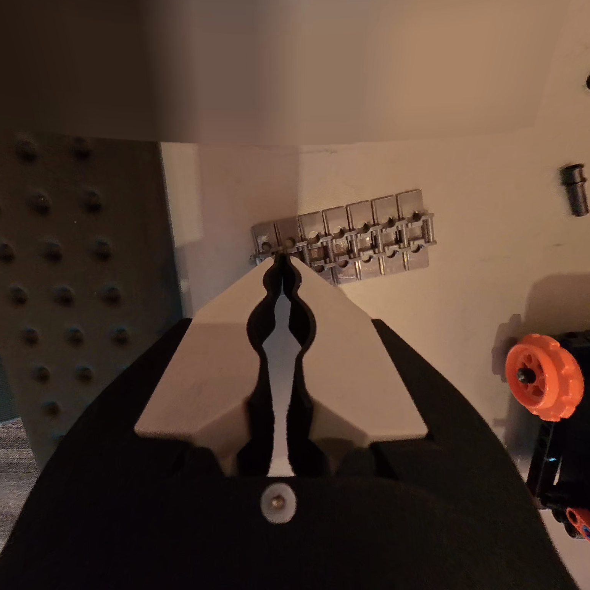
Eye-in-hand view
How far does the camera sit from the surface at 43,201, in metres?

0.131 m

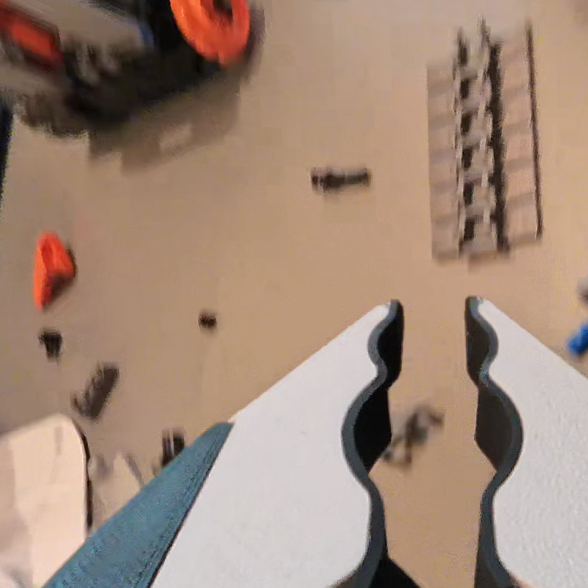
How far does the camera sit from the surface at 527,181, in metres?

0.177 m

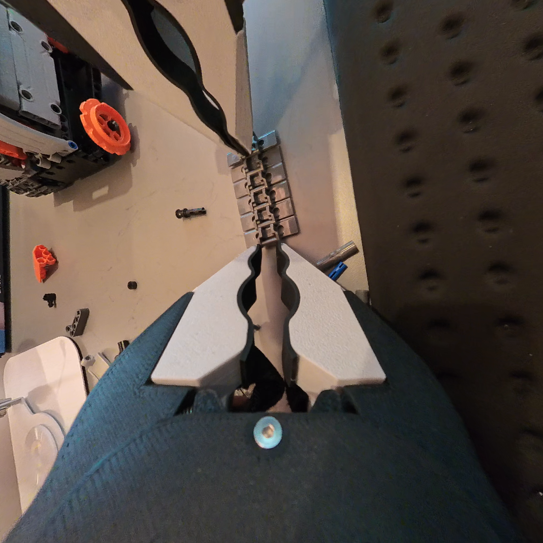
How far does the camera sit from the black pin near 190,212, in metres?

0.177 m

